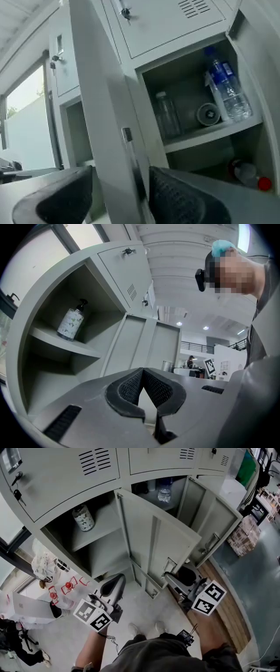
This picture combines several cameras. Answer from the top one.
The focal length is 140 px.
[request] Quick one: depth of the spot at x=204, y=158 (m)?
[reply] 0.598
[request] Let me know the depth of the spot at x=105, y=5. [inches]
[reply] 15.1
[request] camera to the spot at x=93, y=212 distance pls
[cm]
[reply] 39.4
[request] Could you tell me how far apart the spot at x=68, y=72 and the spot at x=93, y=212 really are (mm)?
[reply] 489
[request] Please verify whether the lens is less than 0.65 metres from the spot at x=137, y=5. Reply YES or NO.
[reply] YES
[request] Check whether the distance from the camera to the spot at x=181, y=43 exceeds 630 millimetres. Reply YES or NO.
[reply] NO
